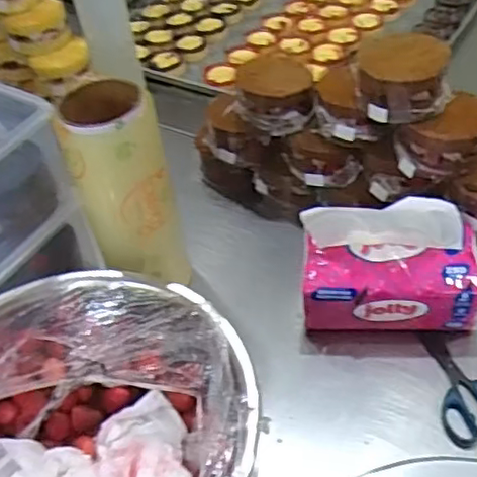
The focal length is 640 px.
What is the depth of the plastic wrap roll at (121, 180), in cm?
70.9
